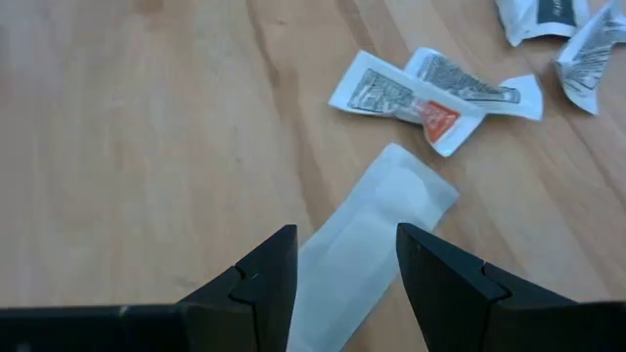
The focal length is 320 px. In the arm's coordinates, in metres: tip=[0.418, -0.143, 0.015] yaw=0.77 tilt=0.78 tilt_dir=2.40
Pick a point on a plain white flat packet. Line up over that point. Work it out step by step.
Plain white flat packet: at (377, 230)
Spot straight below the gripper: (344, 244)
Gap right in the image ≈ 0.013 m
Gap up in the image ≈ 0.005 m
Image right, in the arm's axes = (cos(yaw), sin(yaw)) = (cos(0.77), sin(0.77)) = (0.718, 0.696)
Image up, in the arm's axes = (-sin(yaw), cos(yaw)) = (-0.696, 0.718)
Move = gap right · image right + gap up · image up = 0.013 · (0.718, 0.696) + 0.005 · (-0.696, 0.718) = (0.006, 0.013) m
New position = tip + move = (0.418, -0.143) + (0.006, 0.013) = (0.424, -0.130) m
Distance to move = √(0.006² + 0.013²) = 0.014 m
Lined up before the move (within 0.02 m)? 0.014 < 0.02, so yes
